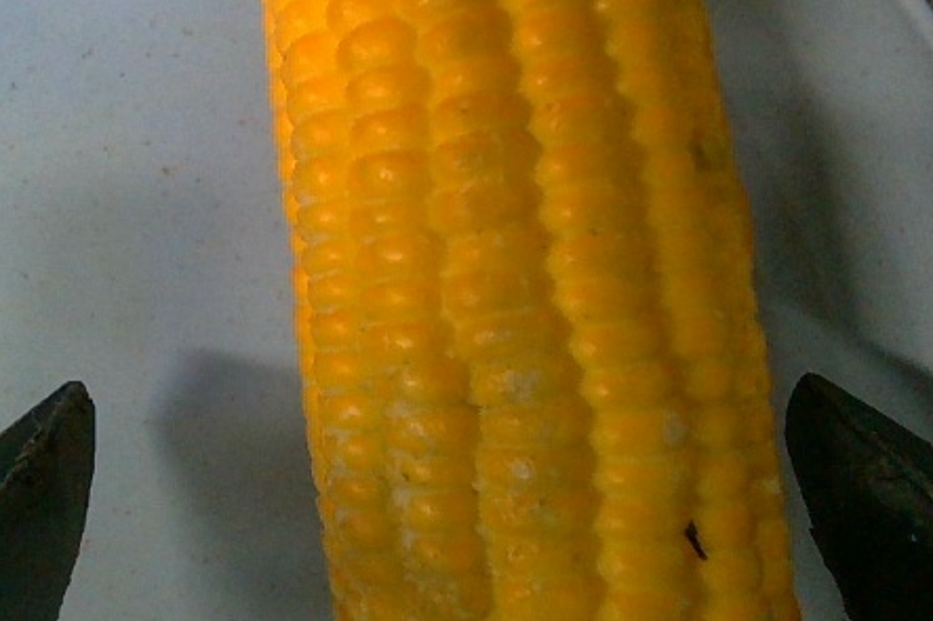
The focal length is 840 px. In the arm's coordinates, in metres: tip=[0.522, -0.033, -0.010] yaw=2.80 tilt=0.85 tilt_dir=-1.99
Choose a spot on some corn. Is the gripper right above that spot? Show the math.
Corn: pixel (533, 352)
Where the gripper would land: (434, 401)
Offset right in the picture ≈ 0.003 m
Offset up in the picture ≈ 0.001 m
Picture right, in the arm's axes = (cos(yaw), sin(yaw)) = (cos(2.80), sin(2.80)) = (-0.942, 0.335)
Picture up, in the arm's axes = (-sin(yaw), cos(yaw)) = (-0.335, -0.942)
Move = offset right × picture right + offset up × picture up = 0.003 × (-0.942, 0.335) + 0.001 × (-0.335, -0.942) = (-0.003, 0.000) m
New position = tip + move = (0.522, -0.033) + (-0.003, 0.000) = (0.519, -0.033) m
Distance to move = √((-0.003)² + 0.000²) = 0.003 m
Lined up (within 0.02 m)? 0.003 < 0.02, so yes
